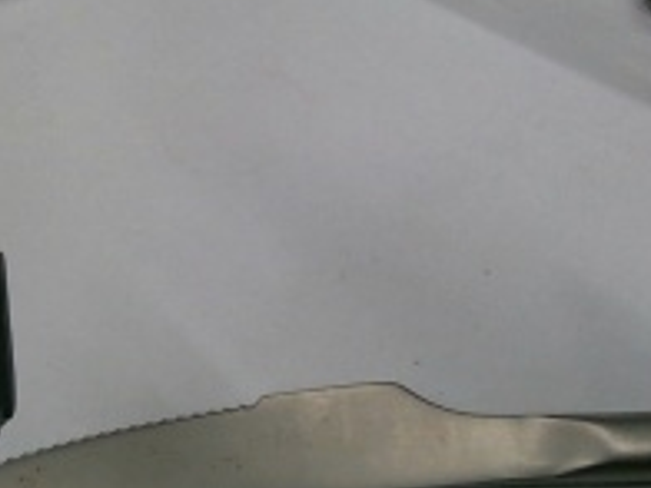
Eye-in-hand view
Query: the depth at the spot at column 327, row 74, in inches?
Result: The estimated depth of the spot at column 327, row 74 from the camera is 7.6 in.
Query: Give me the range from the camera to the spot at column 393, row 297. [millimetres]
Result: Looking through the camera, the spot at column 393, row 297 is about 148 mm away.
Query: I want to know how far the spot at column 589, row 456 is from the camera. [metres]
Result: The spot at column 589, row 456 has a depth from the camera of 0.124 m.
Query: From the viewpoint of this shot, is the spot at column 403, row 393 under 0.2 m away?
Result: yes
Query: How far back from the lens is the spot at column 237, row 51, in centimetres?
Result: Seen from the camera, the spot at column 237, row 51 lies at a depth of 20.3 cm.
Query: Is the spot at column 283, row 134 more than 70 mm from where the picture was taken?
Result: yes
